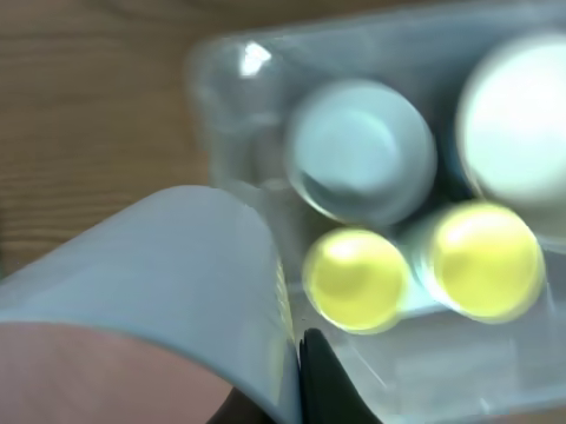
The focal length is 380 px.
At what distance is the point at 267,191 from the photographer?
38.9 centimetres

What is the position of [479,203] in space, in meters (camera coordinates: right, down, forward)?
(0.156, -0.007, 0.303)

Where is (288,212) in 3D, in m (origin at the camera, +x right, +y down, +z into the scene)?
(0.005, 0.001, 0.388)

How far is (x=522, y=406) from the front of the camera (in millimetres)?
377

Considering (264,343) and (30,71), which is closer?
(264,343)

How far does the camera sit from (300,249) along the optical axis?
38.5 centimetres

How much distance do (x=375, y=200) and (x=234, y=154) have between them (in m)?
0.149

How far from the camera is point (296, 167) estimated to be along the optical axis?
33.8cm

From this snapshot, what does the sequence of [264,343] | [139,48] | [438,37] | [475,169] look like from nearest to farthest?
[264,343] → [438,37] → [475,169] → [139,48]

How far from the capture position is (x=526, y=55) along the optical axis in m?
0.295

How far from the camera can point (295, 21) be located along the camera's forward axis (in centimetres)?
40.5

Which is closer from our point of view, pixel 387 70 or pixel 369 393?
pixel 387 70

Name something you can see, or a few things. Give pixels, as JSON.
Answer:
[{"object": "pale grey curved bowl", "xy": [142, 283]}]

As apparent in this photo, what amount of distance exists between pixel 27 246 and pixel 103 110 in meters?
0.157

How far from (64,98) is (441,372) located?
0.474 m

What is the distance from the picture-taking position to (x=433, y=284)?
0.273m

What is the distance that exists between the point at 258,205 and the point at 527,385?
0.326 meters

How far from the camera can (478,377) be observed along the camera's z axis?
1.243ft
